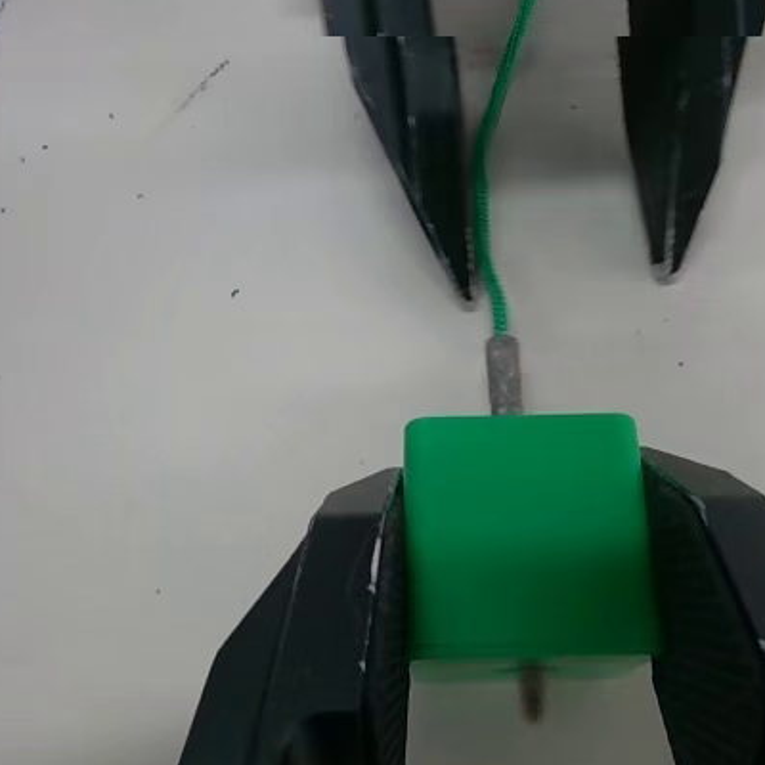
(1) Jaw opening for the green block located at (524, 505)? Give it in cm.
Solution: Roughly 2.6 cm
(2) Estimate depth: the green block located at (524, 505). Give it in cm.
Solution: Roughly 8.4 cm
